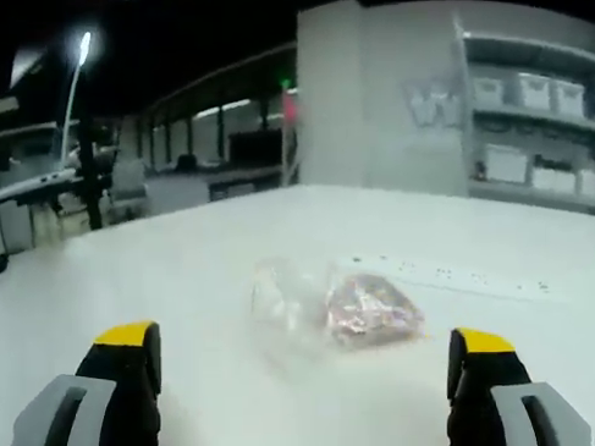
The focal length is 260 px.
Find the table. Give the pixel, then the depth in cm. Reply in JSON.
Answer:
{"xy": [196, 274], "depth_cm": 27.6}

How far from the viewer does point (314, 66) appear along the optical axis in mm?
2420

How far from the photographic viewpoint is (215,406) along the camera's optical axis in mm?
113

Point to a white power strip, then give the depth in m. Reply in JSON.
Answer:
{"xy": [464, 273], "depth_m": 0.250}

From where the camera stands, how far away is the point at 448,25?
1713 millimetres

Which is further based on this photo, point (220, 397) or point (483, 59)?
point (483, 59)

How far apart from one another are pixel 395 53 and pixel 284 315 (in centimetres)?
283.0

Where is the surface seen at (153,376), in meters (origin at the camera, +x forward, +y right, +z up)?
(0.074, -0.054, -0.059)

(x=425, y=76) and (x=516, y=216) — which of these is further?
(x=425, y=76)

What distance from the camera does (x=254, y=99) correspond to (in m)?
3.456

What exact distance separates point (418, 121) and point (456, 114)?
407mm

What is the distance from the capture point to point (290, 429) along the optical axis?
10.1 centimetres

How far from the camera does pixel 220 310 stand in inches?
8.23

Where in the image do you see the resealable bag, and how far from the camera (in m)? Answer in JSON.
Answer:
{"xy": [332, 304], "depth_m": 0.189}

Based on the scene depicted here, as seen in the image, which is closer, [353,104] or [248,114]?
[353,104]

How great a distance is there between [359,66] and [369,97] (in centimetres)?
34.6

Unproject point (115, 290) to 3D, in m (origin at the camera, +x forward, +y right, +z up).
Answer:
(0.223, -0.196, -0.075)

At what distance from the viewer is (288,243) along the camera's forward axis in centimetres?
37.3

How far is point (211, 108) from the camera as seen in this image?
3850mm

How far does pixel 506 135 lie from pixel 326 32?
2.129 meters
